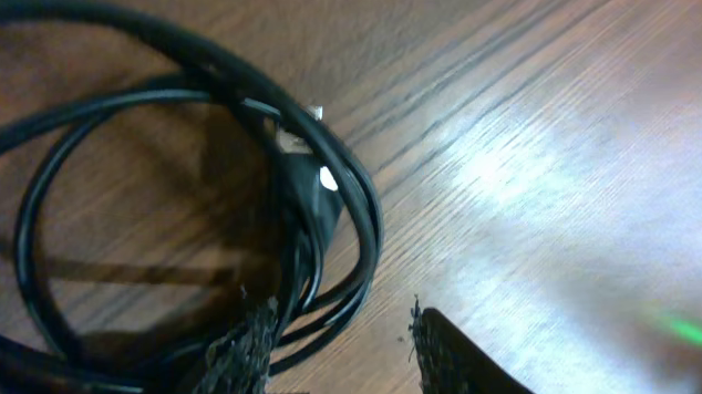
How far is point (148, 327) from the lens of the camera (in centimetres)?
10.5

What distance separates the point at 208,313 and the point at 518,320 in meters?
0.136

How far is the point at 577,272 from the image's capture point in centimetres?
17.8

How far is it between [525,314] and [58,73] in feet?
0.637

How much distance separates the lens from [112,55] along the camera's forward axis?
9.2cm

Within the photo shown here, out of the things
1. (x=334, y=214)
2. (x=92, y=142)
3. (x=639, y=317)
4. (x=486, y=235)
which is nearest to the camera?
(x=92, y=142)

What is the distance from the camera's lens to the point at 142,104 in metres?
0.096

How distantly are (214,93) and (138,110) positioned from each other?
0.066 ft

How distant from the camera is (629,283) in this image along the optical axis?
19.7 centimetres

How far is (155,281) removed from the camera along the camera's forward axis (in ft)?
0.341

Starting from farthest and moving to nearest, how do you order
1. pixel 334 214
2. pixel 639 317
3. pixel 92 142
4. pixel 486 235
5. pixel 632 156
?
pixel 639 317 → pixel 632 156 → pixel 486 235 → pixel 334 214 → pixel 92 142

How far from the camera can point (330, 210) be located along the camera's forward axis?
0.385 ft

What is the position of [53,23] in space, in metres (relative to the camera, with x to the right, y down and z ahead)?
(-0.072, -0.042, 0.087)

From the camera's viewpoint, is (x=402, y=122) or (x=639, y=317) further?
(x=639, y=317)

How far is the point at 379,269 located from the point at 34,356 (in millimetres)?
103

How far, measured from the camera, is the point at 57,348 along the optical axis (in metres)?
0.097

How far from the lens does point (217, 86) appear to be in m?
0.100

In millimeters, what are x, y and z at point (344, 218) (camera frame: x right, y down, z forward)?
(-2, 7, 124)

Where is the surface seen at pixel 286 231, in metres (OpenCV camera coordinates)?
(-0.021, 0.011, 0.116)

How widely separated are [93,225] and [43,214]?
1.1 centimetres

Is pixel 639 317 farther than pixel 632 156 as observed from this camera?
Yes

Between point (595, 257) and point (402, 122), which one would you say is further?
point (595, 257)
